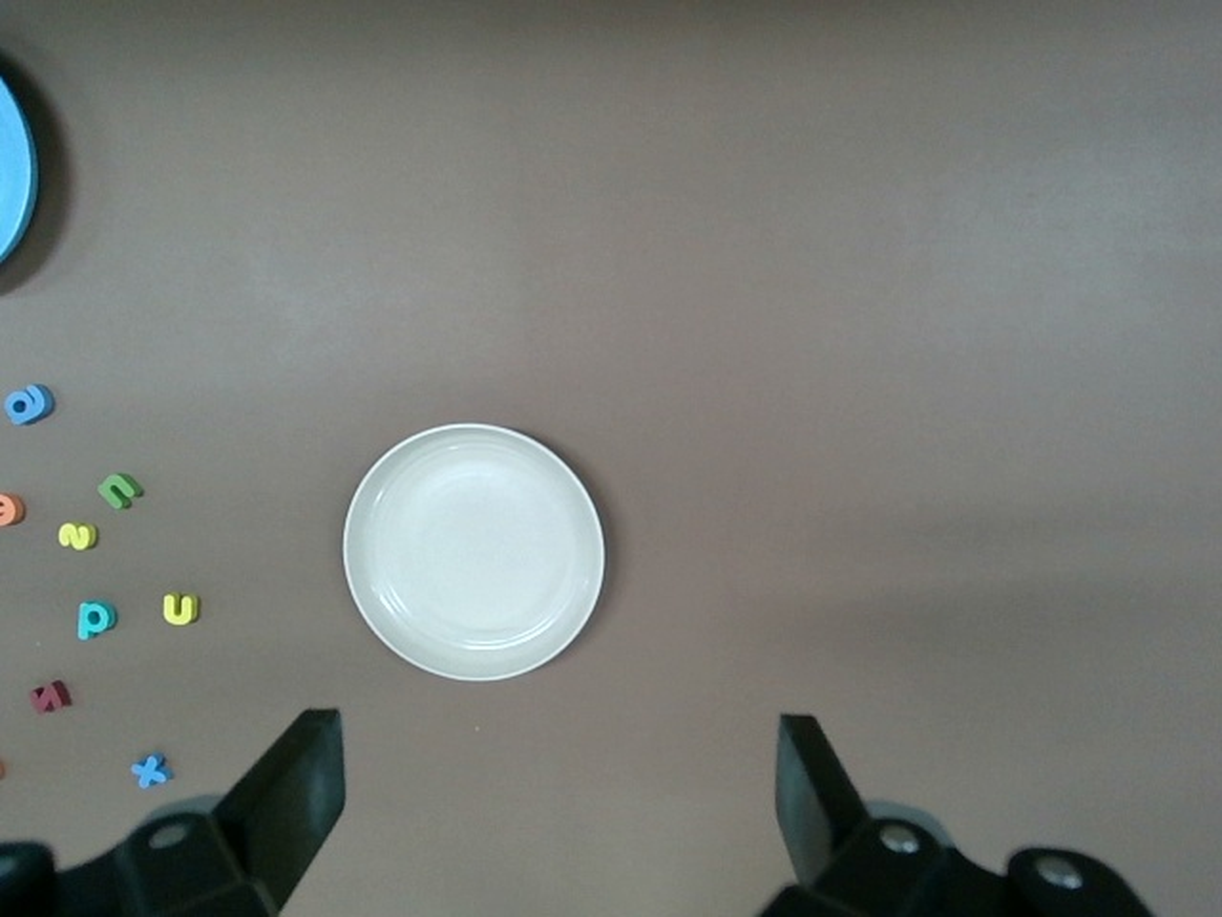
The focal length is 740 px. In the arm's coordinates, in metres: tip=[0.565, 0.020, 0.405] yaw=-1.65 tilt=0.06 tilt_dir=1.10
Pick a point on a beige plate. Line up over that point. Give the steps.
Beige plate: at (472, 551)
Going straight down, the gripper lands at: (627, 490)
Offset right in the image: about -0.121 m
Offset up in the image: about -0.047 m
Image right, in the arm's axes = (cos(yaw), sin(yaw)) = (cos(-1.65), sin(-1.65)) = (-0.079, -0.997)
Image up, in the arm's axes = (-sin(yaw), cos(yaw)) = (0.997, -0.079)
Move = offset right * image right + offset up * image up = -0.121 * (-0.079, -0.997) + (-0.047) * (0.997, -0.079) = (-0.037, 0.124) m
Target = tip + move = (0.565, 0.020) + (-0.037, 0.124) = (0.528, 0.144) m
Distance to move = sqrt((-0.037)^2 + 0.124^2) = 0.129 m
Lined up already (within 0.02 m)? 0.129 >= 0.02, so no
